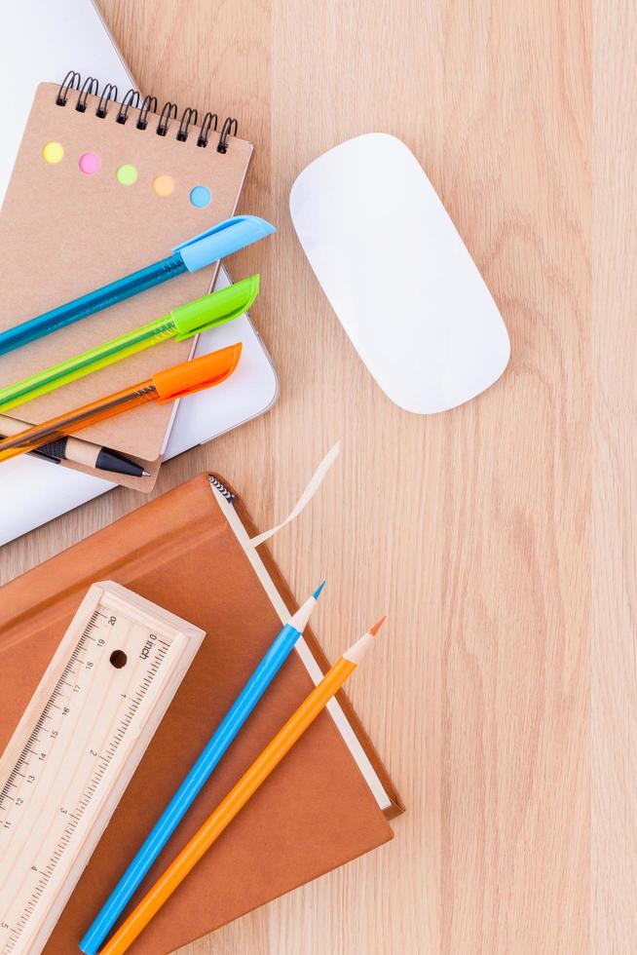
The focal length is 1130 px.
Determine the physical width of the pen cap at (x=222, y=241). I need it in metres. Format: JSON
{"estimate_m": 0.012}
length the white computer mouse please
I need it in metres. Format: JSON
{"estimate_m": 0.115}
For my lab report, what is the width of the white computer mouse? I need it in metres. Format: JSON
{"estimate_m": 0.059}
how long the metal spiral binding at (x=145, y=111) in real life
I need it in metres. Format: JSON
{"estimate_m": 0.072}
